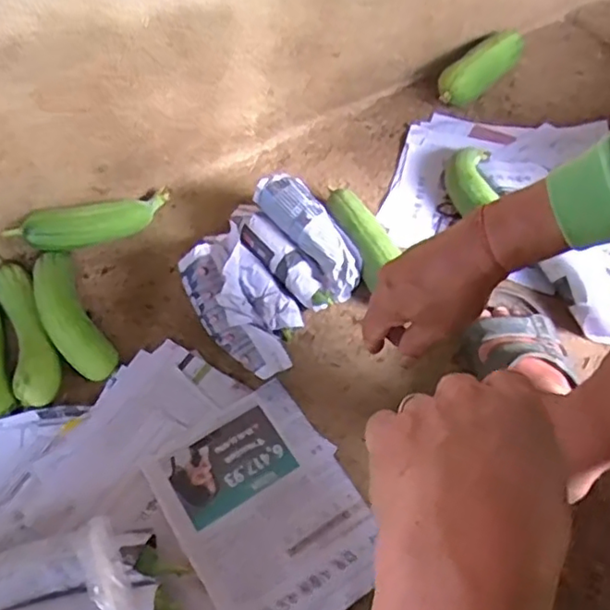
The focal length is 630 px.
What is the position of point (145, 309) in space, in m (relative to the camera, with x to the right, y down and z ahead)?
(-0.223, 0.006, 0.879)

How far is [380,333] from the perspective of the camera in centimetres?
52.5

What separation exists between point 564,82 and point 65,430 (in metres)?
0.957

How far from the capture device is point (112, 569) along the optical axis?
63.8 cm

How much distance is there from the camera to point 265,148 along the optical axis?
101.0 cm

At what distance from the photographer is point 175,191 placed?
3.195 ft

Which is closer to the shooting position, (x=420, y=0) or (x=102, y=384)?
(x=102, y=384)

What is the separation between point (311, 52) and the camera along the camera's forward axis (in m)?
0.925

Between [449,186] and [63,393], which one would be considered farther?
[449,186]

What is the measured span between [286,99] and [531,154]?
1.280ft

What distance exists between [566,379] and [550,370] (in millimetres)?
20

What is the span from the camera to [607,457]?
0.636m

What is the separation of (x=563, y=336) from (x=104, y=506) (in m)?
0.611

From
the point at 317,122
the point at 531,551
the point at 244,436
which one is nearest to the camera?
the point at 531,551

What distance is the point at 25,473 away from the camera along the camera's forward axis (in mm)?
767

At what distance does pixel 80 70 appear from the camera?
0.763 m

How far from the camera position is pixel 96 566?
638mm

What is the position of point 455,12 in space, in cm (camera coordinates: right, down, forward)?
(24.9, -48.6, 104.3)

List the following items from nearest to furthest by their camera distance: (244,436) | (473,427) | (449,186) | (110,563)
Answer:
(473,427) < (110,563) < (244,436) < (449,186)

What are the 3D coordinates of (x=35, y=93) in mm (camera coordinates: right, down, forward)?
(-322, -252, 750)

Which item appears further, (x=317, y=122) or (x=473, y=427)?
(x=317, y=122)

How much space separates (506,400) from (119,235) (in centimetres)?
72.0

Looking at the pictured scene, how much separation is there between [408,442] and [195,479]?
53.0 centimetres
